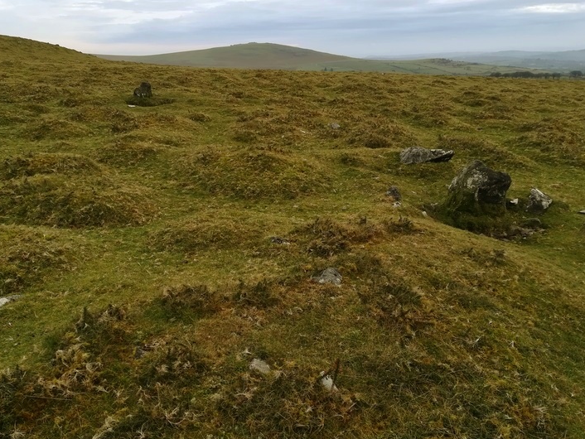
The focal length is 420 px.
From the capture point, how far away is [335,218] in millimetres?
14587

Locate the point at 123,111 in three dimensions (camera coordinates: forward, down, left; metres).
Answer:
(29.38, -7.55, 11.83)

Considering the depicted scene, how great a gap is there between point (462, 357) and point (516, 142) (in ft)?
74.6

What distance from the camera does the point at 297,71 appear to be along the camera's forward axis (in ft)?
195

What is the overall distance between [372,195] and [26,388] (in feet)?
45.7

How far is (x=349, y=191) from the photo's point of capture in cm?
1837

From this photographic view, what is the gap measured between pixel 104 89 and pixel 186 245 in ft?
97.9

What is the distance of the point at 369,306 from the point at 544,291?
203 inches

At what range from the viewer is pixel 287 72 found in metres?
57.0

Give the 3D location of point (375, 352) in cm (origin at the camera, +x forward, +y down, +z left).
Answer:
(813, 255, -159)

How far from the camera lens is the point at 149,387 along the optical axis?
7.14 metres

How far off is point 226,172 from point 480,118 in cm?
2445

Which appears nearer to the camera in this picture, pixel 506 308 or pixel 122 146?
pixel 506 308

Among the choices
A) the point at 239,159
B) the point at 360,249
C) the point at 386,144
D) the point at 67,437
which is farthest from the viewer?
the point at 386,144

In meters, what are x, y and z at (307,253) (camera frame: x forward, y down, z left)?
(11.94, 0.94, -0.43)

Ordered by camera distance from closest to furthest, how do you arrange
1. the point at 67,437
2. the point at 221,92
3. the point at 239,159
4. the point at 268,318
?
the point at 67,437 → the point at 268,318 → the point at 239,159 → the point at 221,92

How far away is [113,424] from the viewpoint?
21.3ft

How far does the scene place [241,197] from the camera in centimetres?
1716

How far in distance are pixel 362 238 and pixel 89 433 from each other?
848 centimetres

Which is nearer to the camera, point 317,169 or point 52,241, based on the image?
point 52,241

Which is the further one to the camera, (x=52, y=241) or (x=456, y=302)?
(x=52, y=241)

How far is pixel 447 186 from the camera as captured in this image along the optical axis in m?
19.6

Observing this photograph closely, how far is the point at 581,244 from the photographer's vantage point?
14814mm
